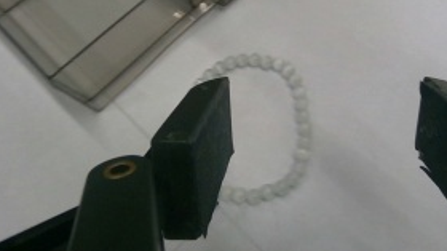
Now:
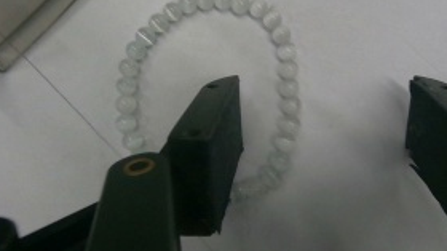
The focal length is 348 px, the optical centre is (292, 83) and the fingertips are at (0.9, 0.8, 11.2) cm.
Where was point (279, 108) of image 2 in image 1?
[296, 131]
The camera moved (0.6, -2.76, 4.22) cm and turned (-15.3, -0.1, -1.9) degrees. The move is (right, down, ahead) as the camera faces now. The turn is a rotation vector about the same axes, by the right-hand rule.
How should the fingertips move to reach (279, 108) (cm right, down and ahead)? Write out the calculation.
In image 1: (296, 131)
Lens distortion: small
With the camera's turn undone = (296, 131) rotated by (15.3, 0.1, 1.9) degrees = (297, 38)
Shift in y = 38 - 108 = -70 px
Pixels from centre = 38 - 83 = -45 px
Depth = (focal length · move down - pixels from centre · move ahead) / shift = (348 · (-2.76) - (-45) · 4.22) / (-70) = (-960.48 - (-189.9)) / (-70) = -770.58 / (-70) = 11.0 cm
Right of the camera = (x - centre x) · depth / focal length = (279 - 292) · 11.0 / 348 = -0.4 cm
Down from the camera = (y - centre y) · depth / focal length = (108 - 83) · 11.0 / 348 = 0.8 cm
From the fingertips = (right, down, depth) - fingertips = (-0.4, 0.8, 11.0) - (0.9, 0.8, 11.2) = (-1.3, 0.0, -0.2) cm
Between the fingers? yes
